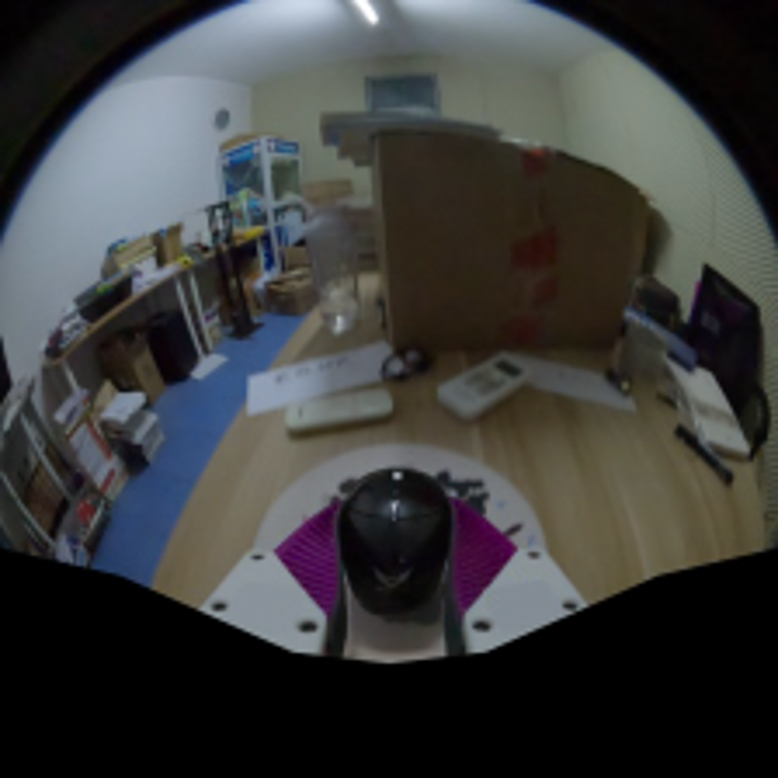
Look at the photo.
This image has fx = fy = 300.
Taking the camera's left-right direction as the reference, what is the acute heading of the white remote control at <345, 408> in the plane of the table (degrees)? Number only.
11
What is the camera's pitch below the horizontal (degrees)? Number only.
36
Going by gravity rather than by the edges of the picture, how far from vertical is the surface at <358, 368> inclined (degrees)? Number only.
89
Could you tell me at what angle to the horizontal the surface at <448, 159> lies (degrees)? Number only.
88
